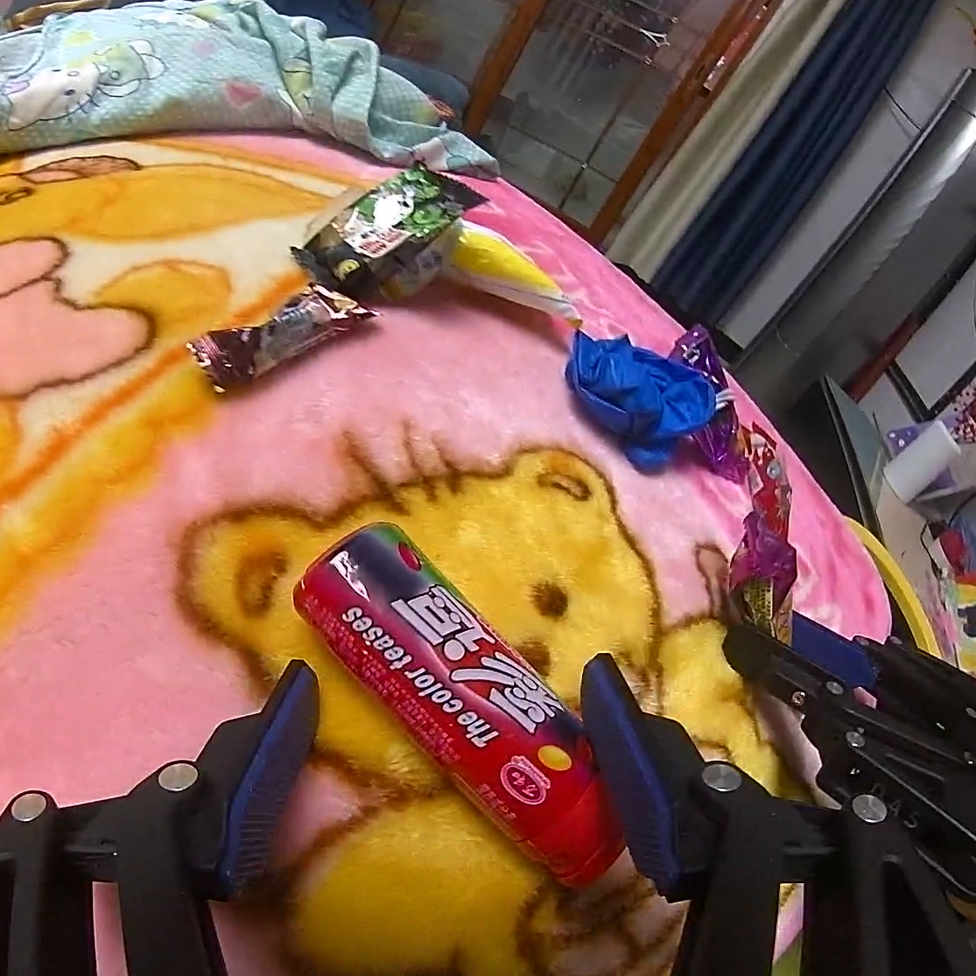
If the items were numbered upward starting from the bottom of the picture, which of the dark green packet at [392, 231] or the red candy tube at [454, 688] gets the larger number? The dark green packet
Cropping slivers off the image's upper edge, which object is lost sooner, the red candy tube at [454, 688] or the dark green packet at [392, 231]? The dark green packet
